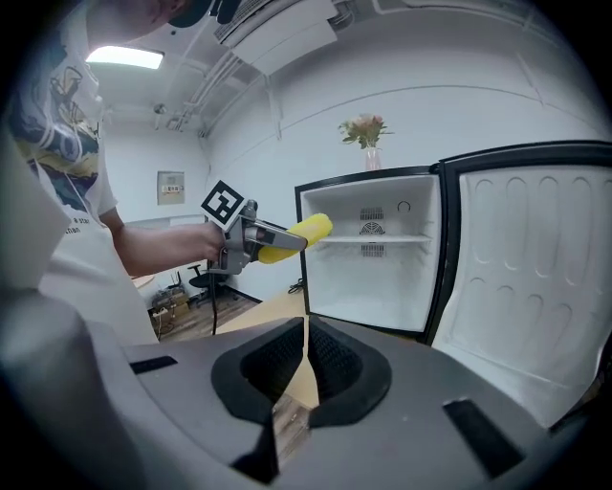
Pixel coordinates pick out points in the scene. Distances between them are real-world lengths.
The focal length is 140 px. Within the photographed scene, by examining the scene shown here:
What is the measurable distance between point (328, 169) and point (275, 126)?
872 mm

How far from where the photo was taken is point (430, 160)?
0.702m

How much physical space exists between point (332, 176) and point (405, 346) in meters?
1.230

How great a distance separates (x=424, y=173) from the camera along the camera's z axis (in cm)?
26.0

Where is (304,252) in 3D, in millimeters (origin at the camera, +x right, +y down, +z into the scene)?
(-8, 21, 467)

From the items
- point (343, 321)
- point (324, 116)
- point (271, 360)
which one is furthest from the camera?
point (324, 116)

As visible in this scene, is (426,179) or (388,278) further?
(388,278)

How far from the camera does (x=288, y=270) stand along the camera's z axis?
153.9 centimetres

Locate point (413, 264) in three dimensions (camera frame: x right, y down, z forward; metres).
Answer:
(0.402, 0.071, 0.470)

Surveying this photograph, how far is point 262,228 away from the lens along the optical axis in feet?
0.751

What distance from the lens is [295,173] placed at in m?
1.288

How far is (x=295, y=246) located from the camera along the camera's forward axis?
0.814 ft

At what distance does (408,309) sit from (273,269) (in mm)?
1456

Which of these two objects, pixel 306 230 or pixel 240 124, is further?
pixel 240 124

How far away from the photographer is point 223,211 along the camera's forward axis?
19.8cm

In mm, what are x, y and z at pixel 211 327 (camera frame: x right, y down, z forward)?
(-1162, 1002, 1431)

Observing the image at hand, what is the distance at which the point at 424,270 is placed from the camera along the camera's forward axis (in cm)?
35.2

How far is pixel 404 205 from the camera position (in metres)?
0.455

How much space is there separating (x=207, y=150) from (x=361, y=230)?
3.207m

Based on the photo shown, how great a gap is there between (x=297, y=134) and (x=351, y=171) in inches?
27.43

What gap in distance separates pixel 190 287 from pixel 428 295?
9.586ft

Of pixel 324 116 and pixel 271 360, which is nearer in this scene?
pixel 271 360

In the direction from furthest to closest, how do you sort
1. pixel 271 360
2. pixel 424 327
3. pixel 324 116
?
pixel 324 116 > pixel 424 327 > pixel 271 360
